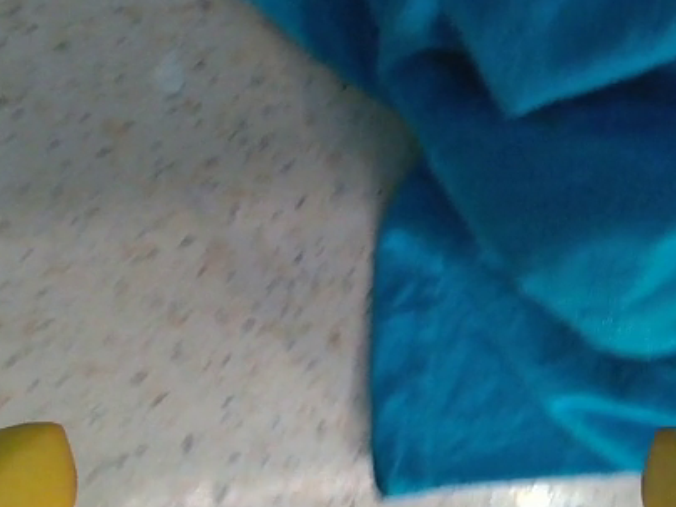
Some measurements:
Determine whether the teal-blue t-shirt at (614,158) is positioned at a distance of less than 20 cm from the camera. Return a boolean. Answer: True
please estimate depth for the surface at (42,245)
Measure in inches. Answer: 6.3 in
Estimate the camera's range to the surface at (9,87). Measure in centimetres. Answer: 15.4 cm
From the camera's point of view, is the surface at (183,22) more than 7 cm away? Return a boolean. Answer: True
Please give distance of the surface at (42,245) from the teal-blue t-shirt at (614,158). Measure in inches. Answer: 5.2 in
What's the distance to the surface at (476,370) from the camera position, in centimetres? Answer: 17.7 cm
